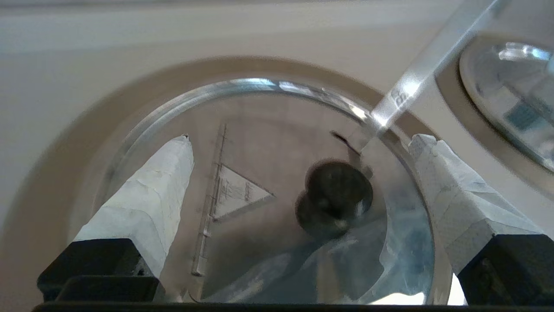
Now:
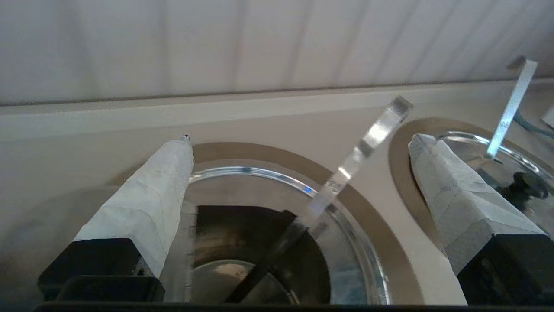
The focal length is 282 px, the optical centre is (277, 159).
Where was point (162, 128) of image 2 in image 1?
[175, 46]
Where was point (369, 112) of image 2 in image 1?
[411, 30]
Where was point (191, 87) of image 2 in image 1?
out of view
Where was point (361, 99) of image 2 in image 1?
[403, 13]
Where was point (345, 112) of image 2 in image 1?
[384, 30]
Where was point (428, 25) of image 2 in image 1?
out of view
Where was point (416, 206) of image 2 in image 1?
[478, 127]
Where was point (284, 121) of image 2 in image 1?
[315, 39]
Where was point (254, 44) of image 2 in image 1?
out of view
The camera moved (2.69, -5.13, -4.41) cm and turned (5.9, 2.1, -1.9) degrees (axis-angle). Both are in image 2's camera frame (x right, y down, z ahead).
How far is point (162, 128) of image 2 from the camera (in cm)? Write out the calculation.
Same point in image 1: (175, 46)
Lens distortion: small
With the camera's turn undone = (175, 46) rotated by (-5.9, -2.1, 1.9) degrees = (170, 74)
Shift in y = 74 - 128 = -54 px
Pixels from centre = 74 - 159 = -85 px
Depth = (focal length * move down - pixels from centre * move ahead) / shift = (282 * (-5.13) - (-85) * (-4.41)) / (-54) = (-1446.66 - 374.85) / (-54) = -1821.51 / (-54) = 33.7 cm
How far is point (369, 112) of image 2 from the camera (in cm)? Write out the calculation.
Same point in image 1: (411, 30)
Lens distortion: small
With the camera's turn undone = (411, 30) rotated by (-5.9, -2.1, 1.9) degrees = (397, 69)
Shift in y = 69 - 112 = -43 px
Pixels from centre = 69 - 159 = -90 px
Depth = (focal length * move down - pixels from centre * move ahead) / shift = (282 * (-5.13) - (-90) * (-4.41)) / (-43) = (-1446.66 - 396.9) / (-43) = -1843.56 / (-43) = 42.9 cm
